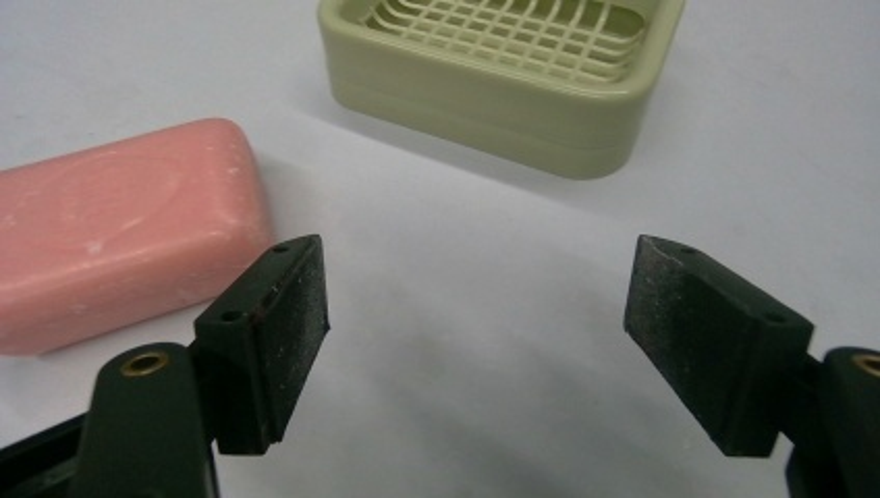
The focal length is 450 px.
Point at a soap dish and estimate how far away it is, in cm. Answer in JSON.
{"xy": [517, 77], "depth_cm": 13.7}
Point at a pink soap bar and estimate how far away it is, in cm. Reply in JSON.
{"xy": [135, 229], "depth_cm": 11.7}
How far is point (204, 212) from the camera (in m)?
0.120
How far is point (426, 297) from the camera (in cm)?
13.4
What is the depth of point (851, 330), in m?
0.124
